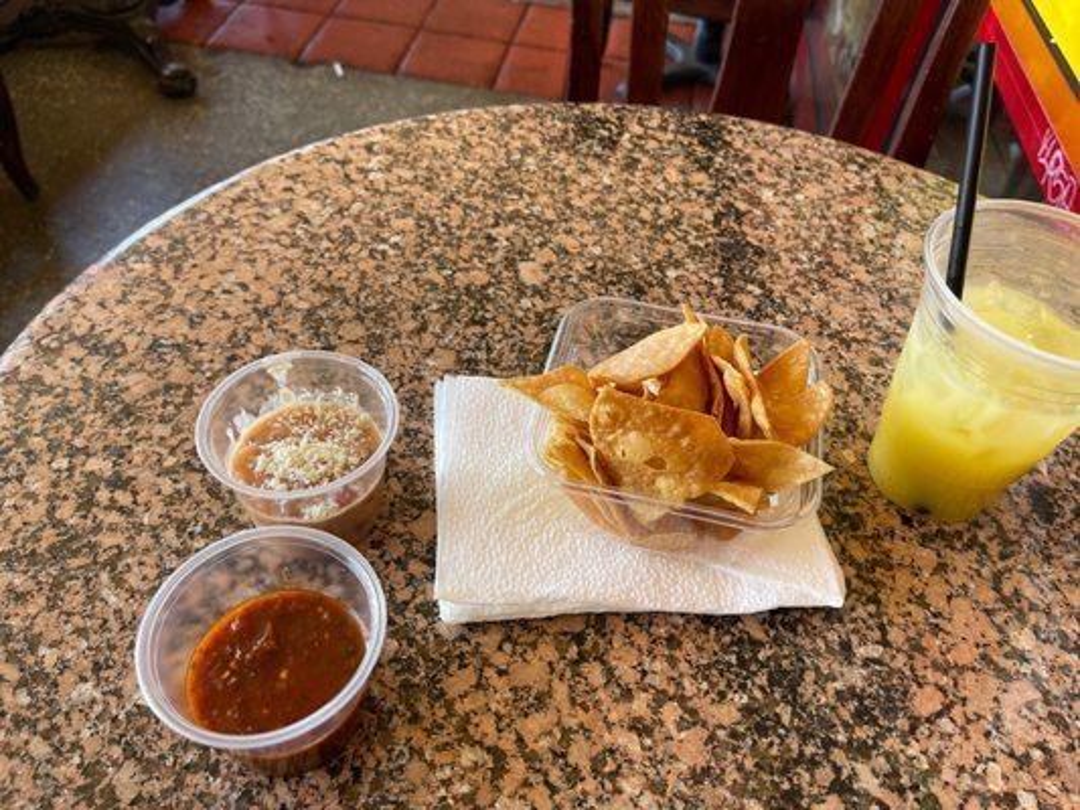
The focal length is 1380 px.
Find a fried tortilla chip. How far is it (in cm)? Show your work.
Pixel: (659, 446)
Endpoints: (590, 420), (726, 472)
Size in the image = √((726 − 590)² + (472 − 420)²) = 146 px
True size ≈ 4.9 cm
Depth = focal length × true size / size in the image = 1380 × 4.9 / 146 = 46.3 cm
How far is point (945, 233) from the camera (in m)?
0.492
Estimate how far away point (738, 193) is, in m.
0.664
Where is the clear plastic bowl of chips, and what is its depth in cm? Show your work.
Pixel: (645, 511)
Endpoints: (572, 308), (738, 533)
Size in the image = √((738 − 572)² + (533 − 308)²) = 280 px
True size ≈ 9.8 cm
Depth = focal length × true size / size in the image = 1380 × 9.8 / 280 = 48.3 cm
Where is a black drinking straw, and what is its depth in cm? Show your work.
Pixel: (971, 169)
Endpoints: (953, 294), (987, 43)
Size in the image = √((987 − 953)² + (294 − 43)²) = 253 px
True size ≈ 8.7 cm
Depth = focal length × true size / size in the image = 1380 × 8.7 / 253 = 47.5 cm
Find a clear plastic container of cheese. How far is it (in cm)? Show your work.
Pixel: (264, 397)
Endpoints: (227, 377), (379, 507)
Size in the image = √((379 − 227)² + (507 − 377)²) = 200 px
True size ≈ 7.4 cm
Depth = focal length × true size / size in the image = 1380 × 7.4 / 200 = 51.1 cm
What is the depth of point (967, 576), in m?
0.503
